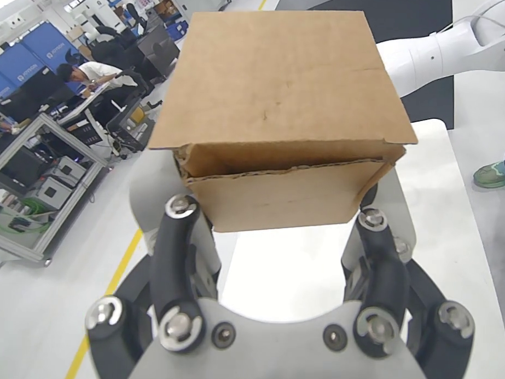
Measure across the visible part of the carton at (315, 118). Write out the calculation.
Real size ≈ 8.3 cm
Opposite edges: (156, 124), (407, 116)
Size in the image = √((407 − 156)² + (124 − 116)²) = 251 px
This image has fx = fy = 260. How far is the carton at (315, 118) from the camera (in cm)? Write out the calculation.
Distance from the camera = focal length × real size ÷ size in the image = 260 × 8.3 ÷ 251 = 8.6 cm
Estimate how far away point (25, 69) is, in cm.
553.4
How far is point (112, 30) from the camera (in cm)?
382.0
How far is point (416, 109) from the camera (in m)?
1.39
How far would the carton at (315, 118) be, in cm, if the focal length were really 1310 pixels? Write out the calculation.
Distance from the camera = focal length × real size ÷ size in the image = 1310 × 8.3 ÷ 251 = 43.3 cm
